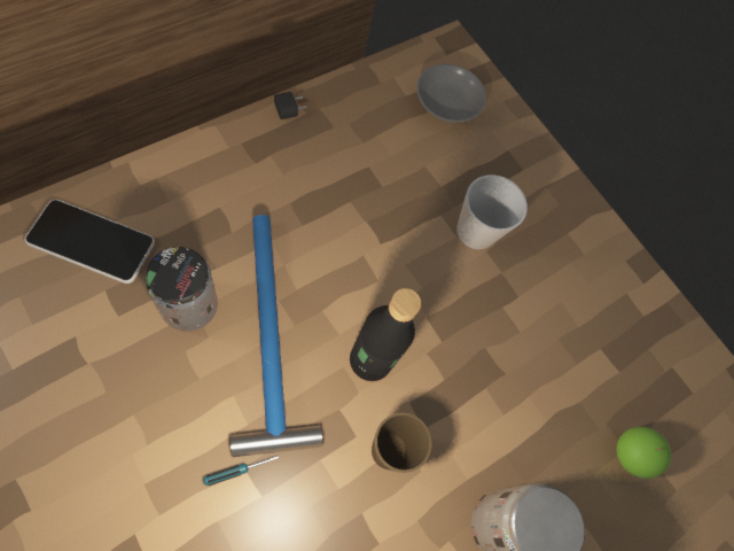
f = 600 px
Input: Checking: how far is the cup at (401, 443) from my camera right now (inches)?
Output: 30.4
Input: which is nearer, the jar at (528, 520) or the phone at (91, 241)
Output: jar
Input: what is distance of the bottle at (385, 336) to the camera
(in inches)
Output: 25.7
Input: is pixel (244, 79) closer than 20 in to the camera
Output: no
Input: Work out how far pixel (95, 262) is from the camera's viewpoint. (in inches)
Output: 31.4
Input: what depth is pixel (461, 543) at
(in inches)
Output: 29.1
